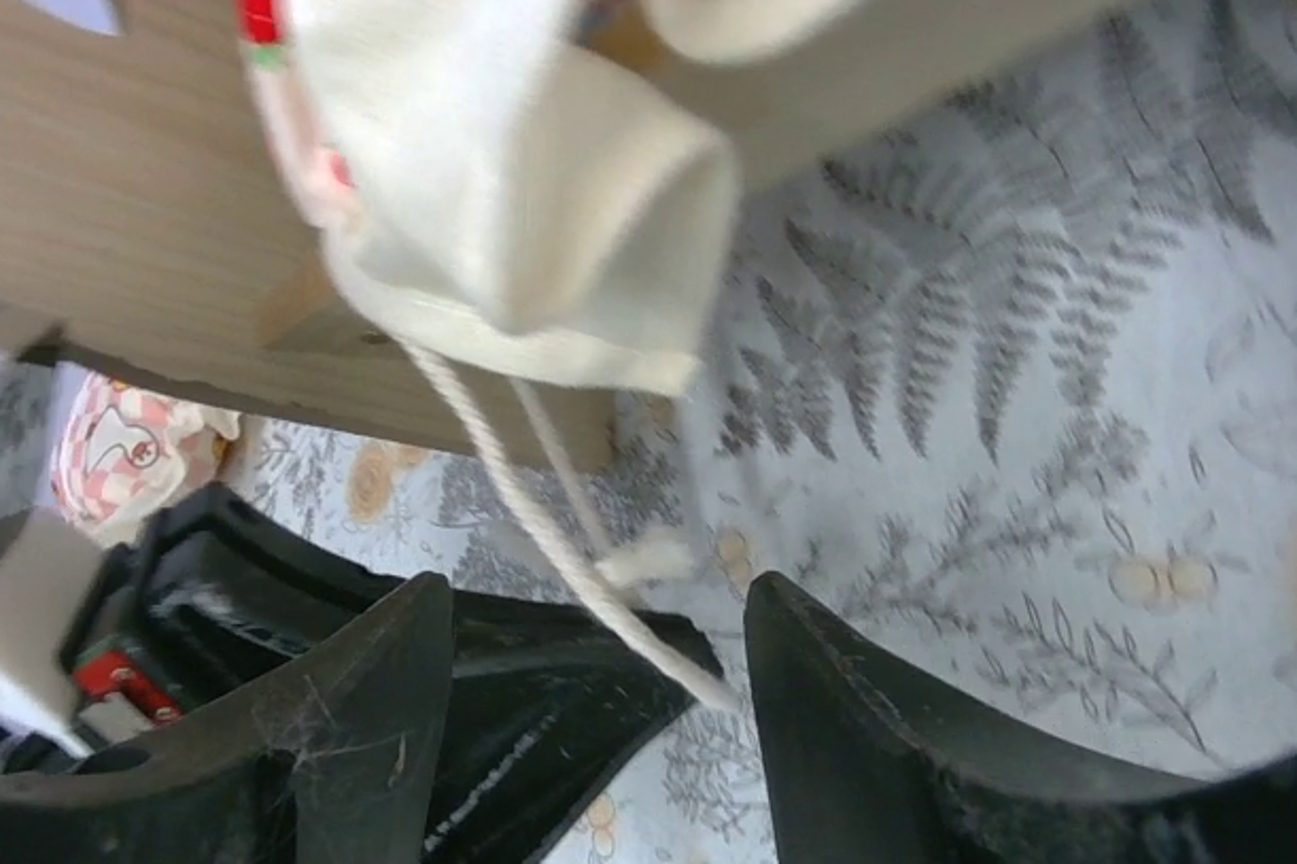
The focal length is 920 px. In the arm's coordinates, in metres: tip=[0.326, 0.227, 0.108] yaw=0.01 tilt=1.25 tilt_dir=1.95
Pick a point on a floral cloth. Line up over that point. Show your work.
Floral cloth: at (1102, 313)
Spot straight below the gripper: (927, 619)
Error right in the image: about 0.047 m
Error up in the image: about 0.064 m
Image right, in the arm's axes = (cos(yaw), sin(yaw)) = (cos(0.01), sin(0.01)) = (1.000, 0.010)
Image up, in the arm's axes = (-sin(yaw), cos(yaw)) = (-0.010, 1.000)
Move = error right * image right + error up * image up = 0.047 * (1.000, 0.010) + 0.064 * (-0.010, 1.000) = (0.046, 0.064) m
New position = tip + move = (0.326, 0.227) + (0.046, 0.064) = (0.372, 0.291) m
Distance to move = sqrt(0.046^2 + 0.064^2) = 0.079 m
Lined up before moving (within 0.02 m)? 0.079 >= 0.02, so no
